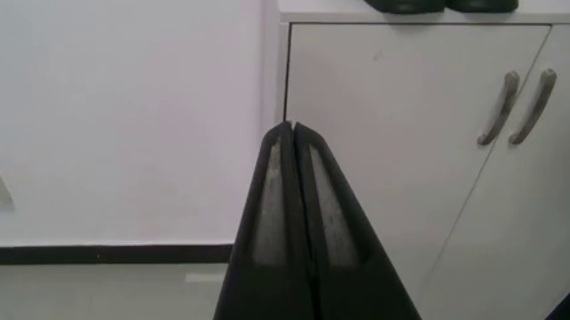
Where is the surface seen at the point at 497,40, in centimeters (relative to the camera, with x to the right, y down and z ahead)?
(18.1, -10.3, 37.0)

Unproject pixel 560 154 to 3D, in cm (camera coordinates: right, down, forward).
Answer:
(30.0, -0.6, 47.7)

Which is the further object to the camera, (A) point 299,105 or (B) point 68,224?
(B) point 68,224

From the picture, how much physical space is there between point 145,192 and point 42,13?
35.6 centimetres

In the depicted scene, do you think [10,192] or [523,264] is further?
[10,192]

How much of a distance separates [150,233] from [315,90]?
610mm

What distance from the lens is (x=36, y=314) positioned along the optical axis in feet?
2.673

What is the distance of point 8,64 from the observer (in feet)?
1.959

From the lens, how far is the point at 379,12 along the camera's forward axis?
34.0 cm

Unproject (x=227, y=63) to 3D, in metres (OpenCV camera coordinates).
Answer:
(-0.088, -0.146, 0.629)

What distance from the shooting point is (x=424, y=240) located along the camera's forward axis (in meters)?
0.548

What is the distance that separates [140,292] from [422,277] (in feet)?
1.877

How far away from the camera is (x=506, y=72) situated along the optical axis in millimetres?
392

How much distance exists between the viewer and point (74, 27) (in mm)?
574

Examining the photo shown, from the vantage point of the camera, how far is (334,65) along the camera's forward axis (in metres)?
0.364

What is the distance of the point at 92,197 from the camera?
78.0cm

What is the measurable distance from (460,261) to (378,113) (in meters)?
0.299

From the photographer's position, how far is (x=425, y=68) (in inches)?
14.89

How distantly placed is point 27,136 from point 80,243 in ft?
0.922

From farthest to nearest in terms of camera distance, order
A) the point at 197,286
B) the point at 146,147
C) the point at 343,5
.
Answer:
the point at 197,286, the point at 146,147, the point at 343,5

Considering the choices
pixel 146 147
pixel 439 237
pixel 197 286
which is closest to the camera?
pixel 439 237

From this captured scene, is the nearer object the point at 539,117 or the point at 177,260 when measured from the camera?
the point at 539,117

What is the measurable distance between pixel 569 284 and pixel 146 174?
70.2cm
